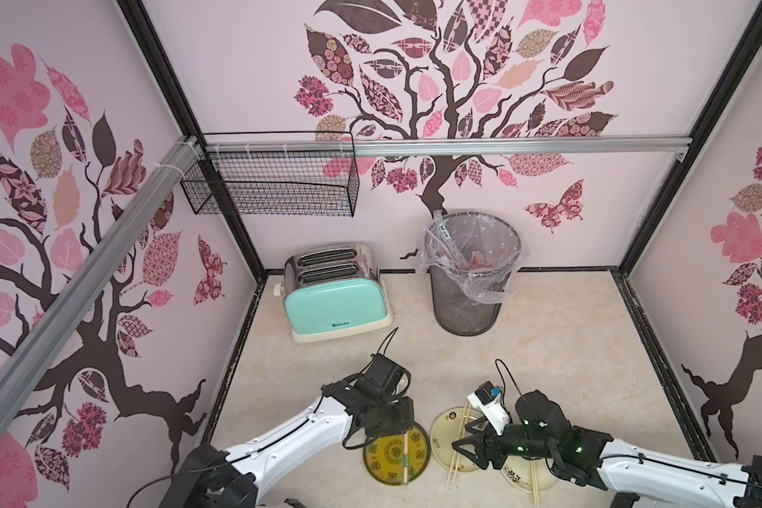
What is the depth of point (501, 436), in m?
0.708
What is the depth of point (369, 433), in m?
0.767
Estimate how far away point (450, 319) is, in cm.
103.1
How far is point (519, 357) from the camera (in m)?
1.049
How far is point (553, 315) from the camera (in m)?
1.129
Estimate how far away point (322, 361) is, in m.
1.015
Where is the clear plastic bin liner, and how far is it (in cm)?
(483, 251), 105.9 cm
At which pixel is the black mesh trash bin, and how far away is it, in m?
(472, 257), 1.096 m
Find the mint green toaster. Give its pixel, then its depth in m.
(333, 291), 0.942 m
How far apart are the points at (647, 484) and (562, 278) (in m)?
0.782
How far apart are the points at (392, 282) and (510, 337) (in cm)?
39.6
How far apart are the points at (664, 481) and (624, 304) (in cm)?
73.8
